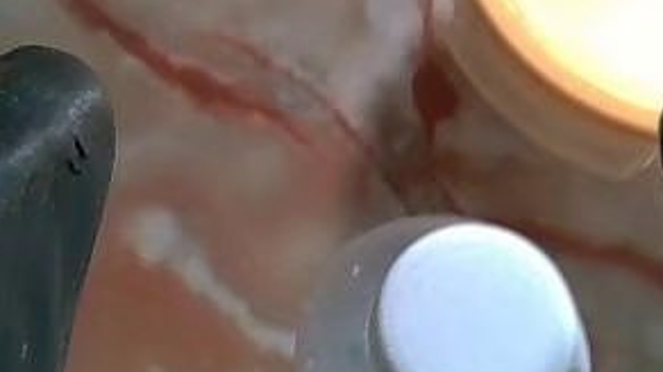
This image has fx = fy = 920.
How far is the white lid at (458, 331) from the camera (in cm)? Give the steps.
Real size ~ 2.9 cm
Opposite edges: (391, 365), (562, 280)
Apparent size = sqrt((562 - 391)**2 + (365 - 280)**2) = 191 px
Distance from the camera = focal length * real size / apparent size = 920 * 2.9 / 191 = 14.0 cm
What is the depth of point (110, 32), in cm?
30.3
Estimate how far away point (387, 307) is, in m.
0.136
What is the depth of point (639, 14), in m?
0.252
